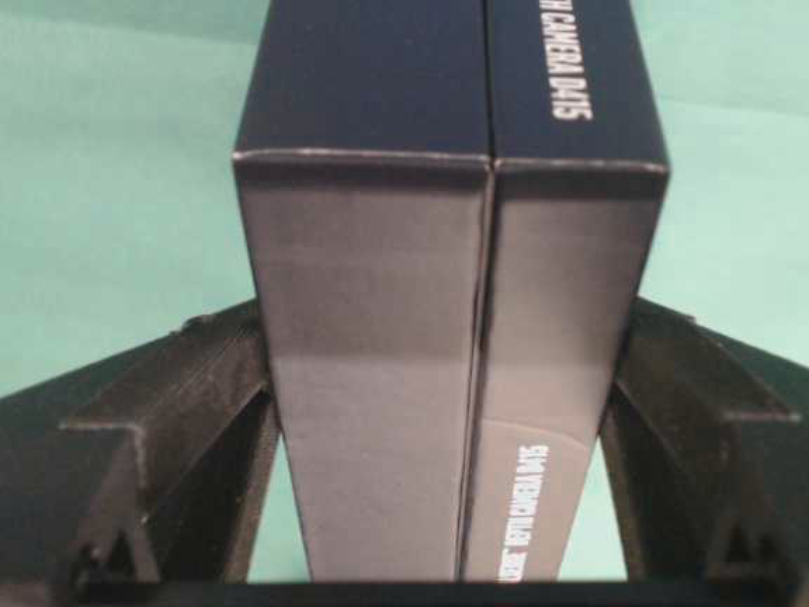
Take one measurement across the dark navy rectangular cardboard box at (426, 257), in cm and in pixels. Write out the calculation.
Actual size ≈ 4.5 cm
Endpoints: (250, 257), (646, 257)
Size in pixels = 646 − 250 = 396 px
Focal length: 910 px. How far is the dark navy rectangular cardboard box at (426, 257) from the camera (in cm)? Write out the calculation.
Depth = focal length × actual size ÷ size in pixels = 910 × 4.5 ÷ 396 = 10.3 cm
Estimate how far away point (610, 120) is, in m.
0.099
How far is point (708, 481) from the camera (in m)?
0.097
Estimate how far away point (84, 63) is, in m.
0.250
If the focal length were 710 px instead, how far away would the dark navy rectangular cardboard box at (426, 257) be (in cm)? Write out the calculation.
Depth = focal length × actual size ÷ size in pixels = 710 × 4.5 ÷ 396 = 8.1 cm
